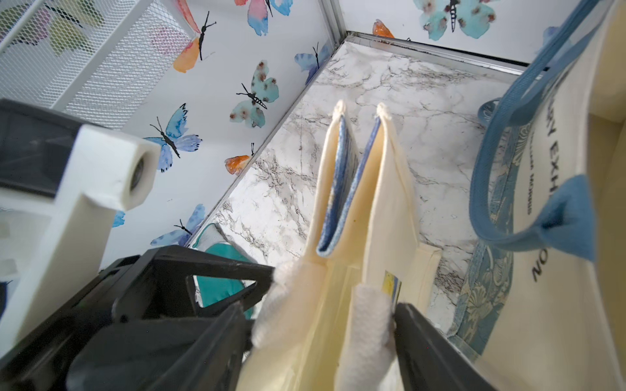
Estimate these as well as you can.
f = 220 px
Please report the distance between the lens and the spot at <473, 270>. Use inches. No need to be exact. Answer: ~12 in
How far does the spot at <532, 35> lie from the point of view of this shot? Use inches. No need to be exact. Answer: ~13 in
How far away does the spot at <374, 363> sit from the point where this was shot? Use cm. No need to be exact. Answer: ~8 cm
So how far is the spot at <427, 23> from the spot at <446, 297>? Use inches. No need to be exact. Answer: ~18 in
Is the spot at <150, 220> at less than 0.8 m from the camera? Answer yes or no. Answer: yes
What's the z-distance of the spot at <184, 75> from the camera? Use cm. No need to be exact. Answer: ~40 cm
